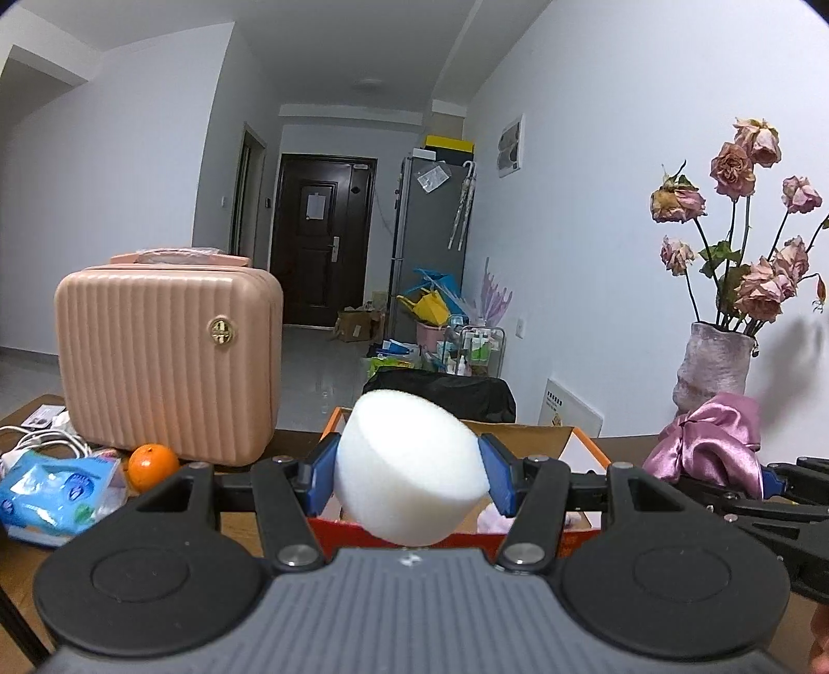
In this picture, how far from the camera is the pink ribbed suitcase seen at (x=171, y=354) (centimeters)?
About 36.8 centimeters.
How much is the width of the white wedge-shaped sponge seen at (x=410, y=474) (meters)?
I'd say 0.050 meters.
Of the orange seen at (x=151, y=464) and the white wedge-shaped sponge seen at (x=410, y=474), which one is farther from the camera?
It's the orange.
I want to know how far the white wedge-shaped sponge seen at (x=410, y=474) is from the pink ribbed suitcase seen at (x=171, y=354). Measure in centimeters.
Roughly 36.8 centimeters.
